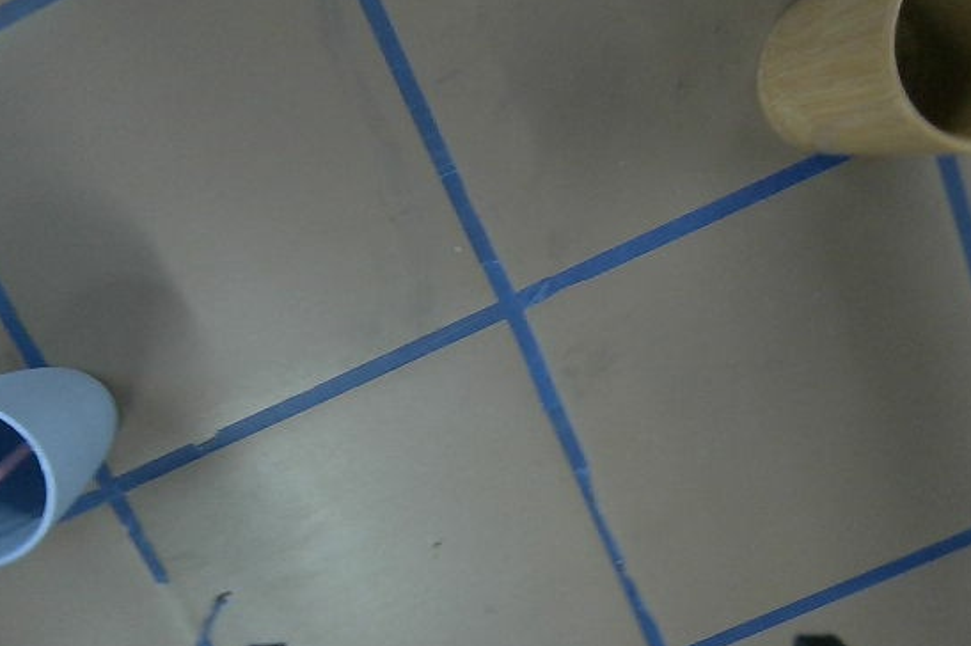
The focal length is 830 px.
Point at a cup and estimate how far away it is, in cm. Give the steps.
Pixel: (57, 412)
Edges: (9, 373), (9, 561)
Size in pixels = 561 - 373 = 188 px
Real size ≈ 8.7 cm
Distance = focal length × real size / size in pixels = 830 × 8.7 / 188 = 38.4 cm
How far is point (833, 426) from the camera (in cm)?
46.5
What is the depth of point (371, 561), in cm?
47.8
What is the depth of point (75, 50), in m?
0.407
